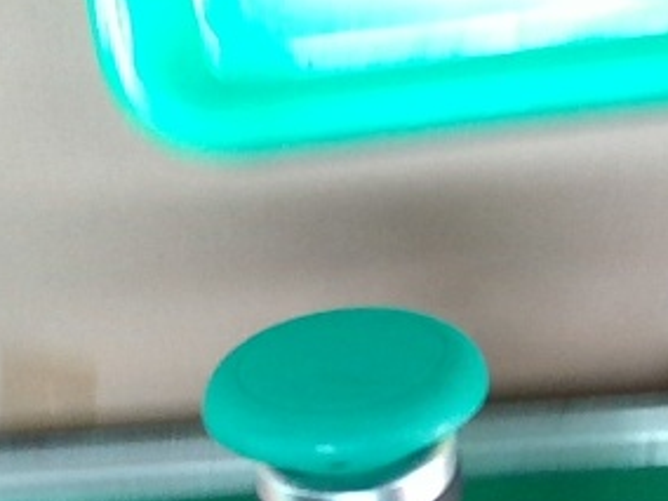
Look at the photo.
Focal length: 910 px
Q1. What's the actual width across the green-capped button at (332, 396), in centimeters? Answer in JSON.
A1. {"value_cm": 3.7}

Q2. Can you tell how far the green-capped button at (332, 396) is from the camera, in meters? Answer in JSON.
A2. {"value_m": 0.120}

